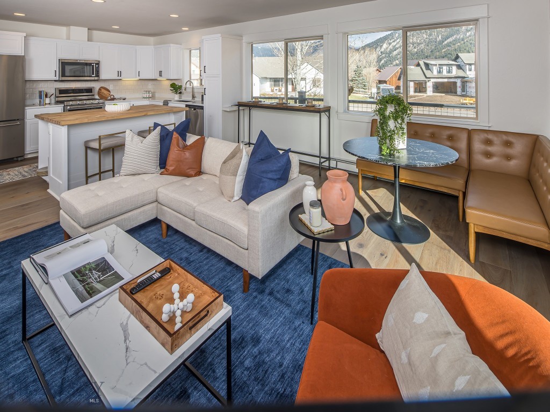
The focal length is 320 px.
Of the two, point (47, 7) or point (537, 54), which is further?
point (47, 7)

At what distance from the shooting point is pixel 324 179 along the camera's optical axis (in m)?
4.59

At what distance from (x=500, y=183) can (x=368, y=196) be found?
1367mm

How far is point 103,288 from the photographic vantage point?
158 cm

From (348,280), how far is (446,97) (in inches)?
147

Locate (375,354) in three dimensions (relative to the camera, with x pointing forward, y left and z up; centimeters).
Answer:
(111, -35, -53)

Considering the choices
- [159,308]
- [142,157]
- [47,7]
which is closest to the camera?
[159,308]

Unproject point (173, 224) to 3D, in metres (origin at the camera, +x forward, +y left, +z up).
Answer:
(2.72, 0.88, -0.16)

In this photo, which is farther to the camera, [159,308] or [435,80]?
[435,80]

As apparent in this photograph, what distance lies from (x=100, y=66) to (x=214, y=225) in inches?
246

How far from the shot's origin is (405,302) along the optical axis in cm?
102

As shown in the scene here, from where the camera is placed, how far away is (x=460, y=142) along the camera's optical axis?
3545 mm

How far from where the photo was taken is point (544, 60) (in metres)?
3.18

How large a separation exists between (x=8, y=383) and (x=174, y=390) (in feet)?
2.58

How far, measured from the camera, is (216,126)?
6059mm

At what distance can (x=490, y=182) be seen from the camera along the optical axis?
9.66ft

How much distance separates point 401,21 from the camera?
4.02 metres

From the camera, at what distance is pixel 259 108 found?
5.56 metres

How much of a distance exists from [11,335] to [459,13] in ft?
16.3

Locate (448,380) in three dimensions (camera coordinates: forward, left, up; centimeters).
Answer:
(75, -41, -42)

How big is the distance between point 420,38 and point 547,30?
4.34 ft

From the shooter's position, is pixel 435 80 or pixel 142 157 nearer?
pixel 142 157

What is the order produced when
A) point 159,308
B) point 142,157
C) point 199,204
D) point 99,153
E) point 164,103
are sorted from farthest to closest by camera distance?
point 164,103 → point 99,153 → point 142,157 → point 199,204 → point 159,308
